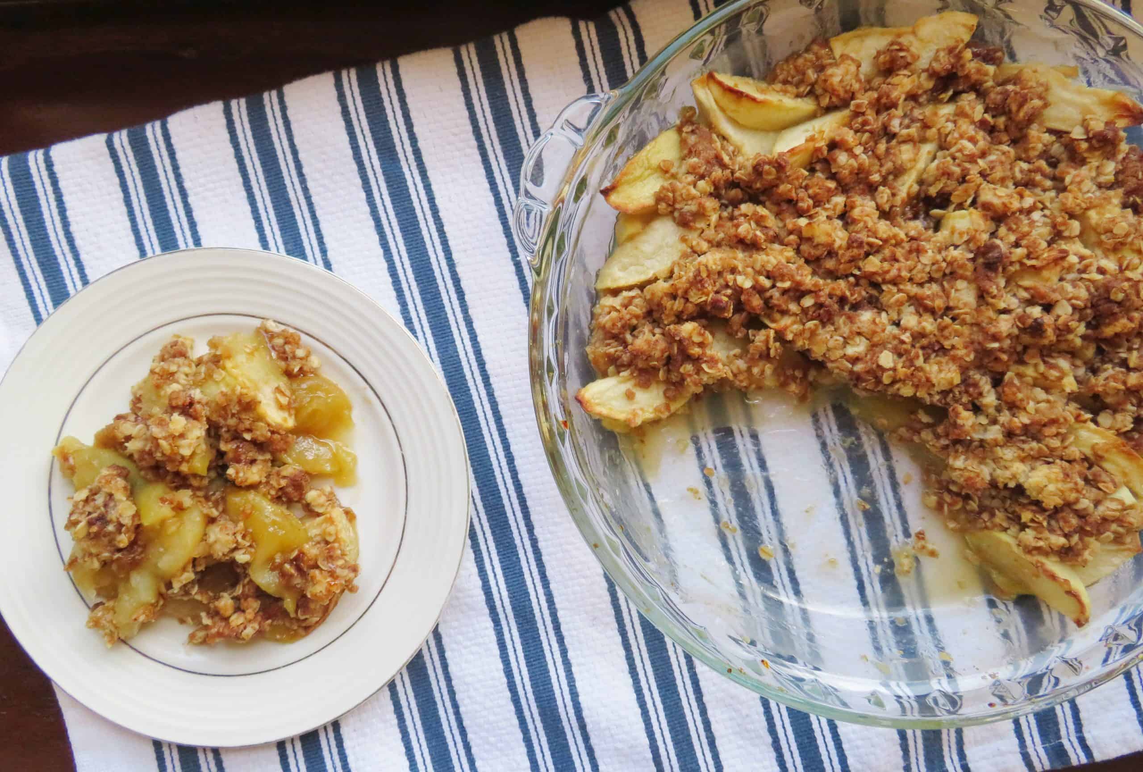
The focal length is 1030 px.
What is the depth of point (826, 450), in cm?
41.0
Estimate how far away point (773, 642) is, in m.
0.421
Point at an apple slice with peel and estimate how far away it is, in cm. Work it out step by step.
Position in the image: (909, 35)
Edge pixels: (833, 53), (975, 27)
Span in the image = √((975 - 833)² + (53 - 27)²) = 144 px
Physical span ≈ 5.3 cm
Distance = focal length × physical span / span in the image = 1030 × 5.3 / 144 = 37.9 cm
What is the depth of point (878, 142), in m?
0.378
